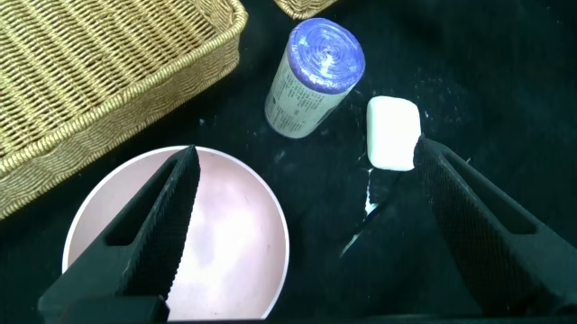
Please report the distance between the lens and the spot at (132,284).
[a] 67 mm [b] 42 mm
a
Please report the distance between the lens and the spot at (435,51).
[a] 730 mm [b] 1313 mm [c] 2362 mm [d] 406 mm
d
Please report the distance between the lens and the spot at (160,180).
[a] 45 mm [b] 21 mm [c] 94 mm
c
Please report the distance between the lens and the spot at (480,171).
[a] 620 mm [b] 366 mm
b
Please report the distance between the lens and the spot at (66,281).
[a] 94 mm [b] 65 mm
b
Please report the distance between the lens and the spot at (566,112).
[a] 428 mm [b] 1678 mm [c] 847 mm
a
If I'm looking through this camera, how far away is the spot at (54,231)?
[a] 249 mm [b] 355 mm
a
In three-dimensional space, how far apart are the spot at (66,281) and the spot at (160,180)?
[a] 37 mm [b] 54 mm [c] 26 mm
a
